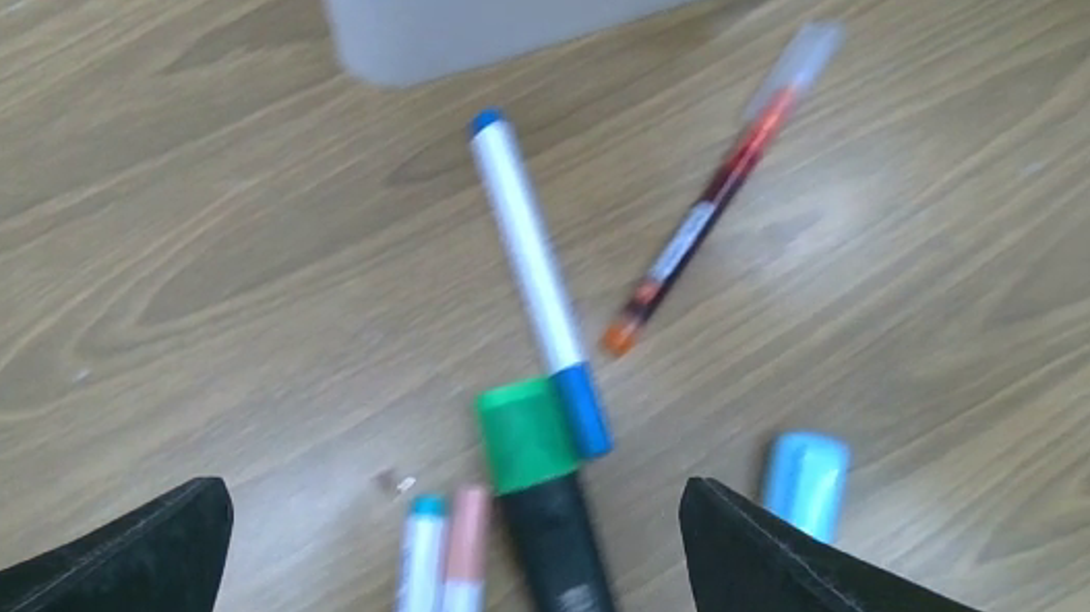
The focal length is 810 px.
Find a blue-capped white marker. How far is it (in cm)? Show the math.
Position in the image: (497, 158)
Edges: (483, 111), (597, 455)
Size in pixels = sqrt((597 - 483)**2 + (455 - 111)**2) = 362 px
True size ~ 12.2 cm
Distance from the camera = focal length * true size / size in pixels = 810 * 12.2 / 362 = 27.3 cm
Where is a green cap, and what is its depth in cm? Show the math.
Position in the image: (520, 416)
Edges: (510, 386), (539, 485)
Size in pixels = sqrt((539 - 510)**2 + (485 - 386)**2) = 103 px
True size ~ 3.3 cm
Distance from the camera = focal length * true size / size in pixels = 810 * 3.3 / 103 = 26.0 cm
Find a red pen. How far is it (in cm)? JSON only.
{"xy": [805, 56], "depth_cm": 28.6}
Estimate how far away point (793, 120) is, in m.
0.29
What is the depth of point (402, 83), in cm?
28.3
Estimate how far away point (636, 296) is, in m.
0.27
